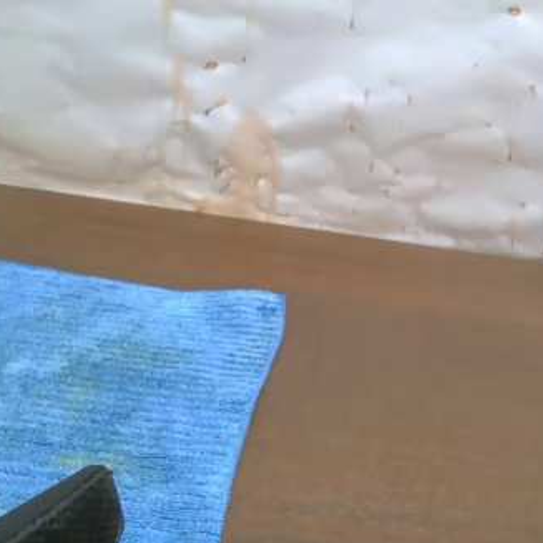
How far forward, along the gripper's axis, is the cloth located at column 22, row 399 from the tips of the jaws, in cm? Projected onto the approach axis, the distance from the fingertips to the cloth located at column 22, row 399 comes to 17.8 cm.
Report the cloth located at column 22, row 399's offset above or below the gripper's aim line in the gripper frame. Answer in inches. In the gripper's own frame, the vertical correction needed to align with the cloth located at column 22, row 399 is 4.8 in down.
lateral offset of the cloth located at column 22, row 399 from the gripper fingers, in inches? Seen from the wrist camera, the cloth located at column 22, row 399 is offset from the fingertips by 8.0 in left.
